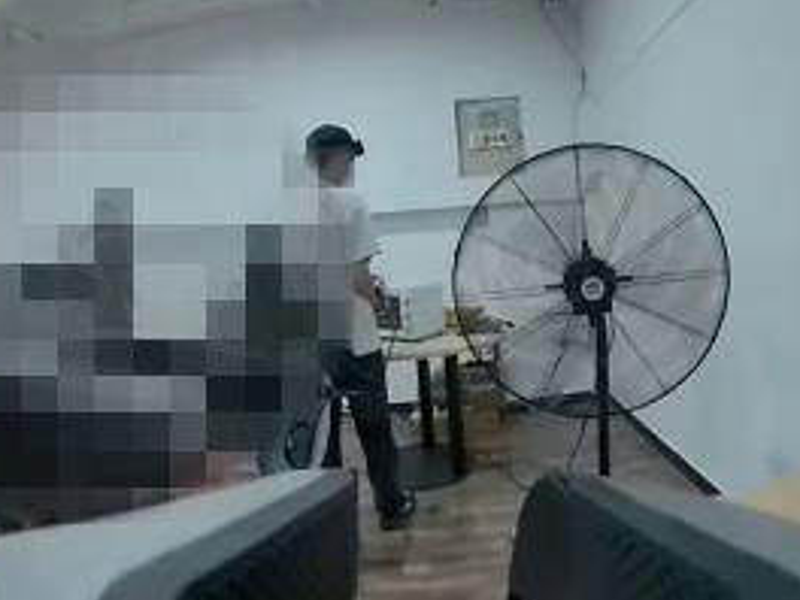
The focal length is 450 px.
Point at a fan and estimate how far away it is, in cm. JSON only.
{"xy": [589, 259], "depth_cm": 130.0}
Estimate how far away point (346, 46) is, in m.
3.198
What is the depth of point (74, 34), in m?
2.816
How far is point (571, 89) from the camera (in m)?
3.272
